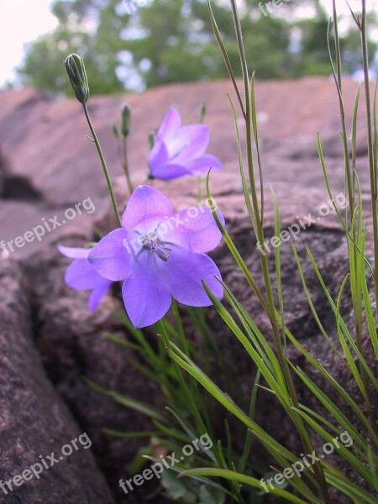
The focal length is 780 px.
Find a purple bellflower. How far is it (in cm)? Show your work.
Position in the image: (160, 256)
Edge pixels: (150, 323), (167, 197)
Size in the image = √((167 − 150)² + (323 − 197)²) = 127 px
Actual size ≈ 2.4 cm
Depth = focal length × actual size ÷ size in the image = 780 × 2.4 ÷ 127 = 14.7 cm
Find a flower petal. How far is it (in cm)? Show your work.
Position in the image: (145, 291)
Edge pixels: (145, 326), (146, 250)
Size in the image = √((146 − 145)² + (326 − 250)²) = 76 px
Actual size ≈ 1.4 cm
Depth = focal length × actual size ÷ size in the image = 780 × 1.4 ÷ 76 = 14.4 cm
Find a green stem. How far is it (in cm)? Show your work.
Position in the image: (103, 166)
Edge pixels: (84, 103), (121, 227)
Size in the image = √((121 − 84)² + (227 − 103)²) = 129 px
Actual size ≈ 2.3 cm
Depth = focal length × actual size ÷ size in the image = 780 × 2.3 ÷ 129 = 13.9 cm
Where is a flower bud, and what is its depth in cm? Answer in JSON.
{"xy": [77, 77], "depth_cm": 14.5}
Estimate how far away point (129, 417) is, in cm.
22.0
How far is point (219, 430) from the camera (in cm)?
20.3
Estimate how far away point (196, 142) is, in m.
0.20
